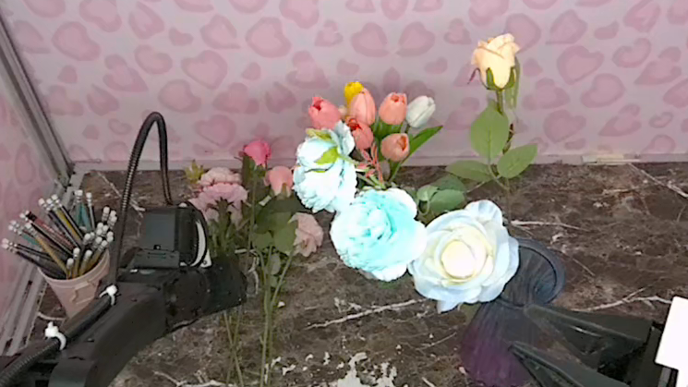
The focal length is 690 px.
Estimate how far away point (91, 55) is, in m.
1.10
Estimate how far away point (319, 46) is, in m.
1.10
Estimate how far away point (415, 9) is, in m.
1.05
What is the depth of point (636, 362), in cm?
45.8
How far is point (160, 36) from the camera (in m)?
1.08
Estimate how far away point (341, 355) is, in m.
0.99
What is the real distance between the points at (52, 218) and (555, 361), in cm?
76.7
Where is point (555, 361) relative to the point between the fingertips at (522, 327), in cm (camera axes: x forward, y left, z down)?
-2.4, -1.6, 1.8
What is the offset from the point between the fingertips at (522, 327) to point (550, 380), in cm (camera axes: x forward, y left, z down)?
-0.2, -1.9, 3.6
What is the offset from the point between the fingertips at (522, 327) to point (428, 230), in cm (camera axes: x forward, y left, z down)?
9.5, 5.4, -6.5
